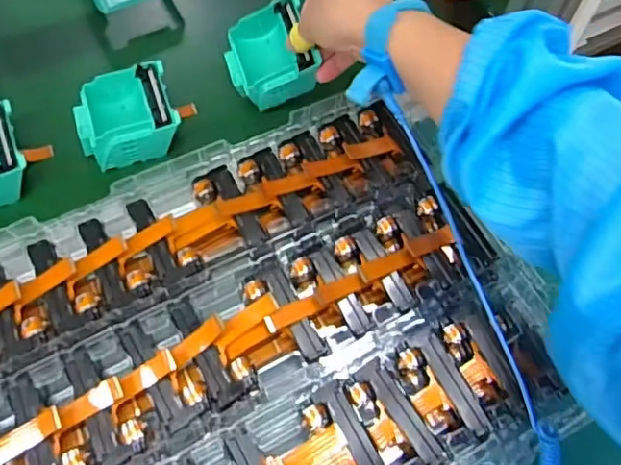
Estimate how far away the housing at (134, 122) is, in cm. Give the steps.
Edge pixels: (78, 139), (178, 111)
Real size ≈ 8.8 cm
Size in pixels = sqrt((178 - 78)^2 + (139 - 111)^2) = 104 px
Focal length ≈ 580 px
Depth = focal length * real size / size in pixels = 580 * 8.8 / 104 = 49.1 cm
